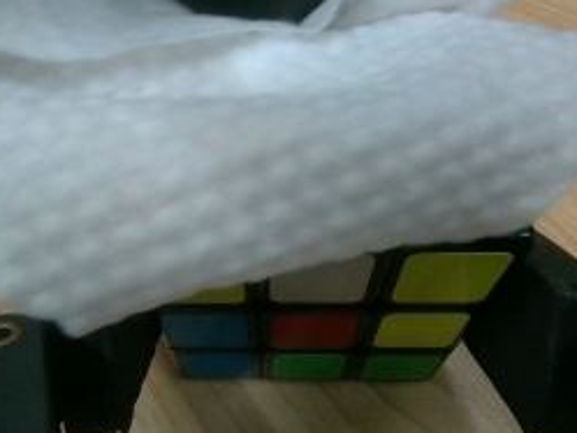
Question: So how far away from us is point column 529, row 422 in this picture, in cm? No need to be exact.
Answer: 7 cm.

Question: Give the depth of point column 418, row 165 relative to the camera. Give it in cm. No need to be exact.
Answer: 6 cm.

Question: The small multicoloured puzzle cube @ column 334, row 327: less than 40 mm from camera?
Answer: No.

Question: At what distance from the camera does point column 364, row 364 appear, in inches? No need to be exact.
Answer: 4 in.

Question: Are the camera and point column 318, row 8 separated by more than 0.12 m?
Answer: No.

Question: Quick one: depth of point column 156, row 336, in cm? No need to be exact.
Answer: 9 cm.

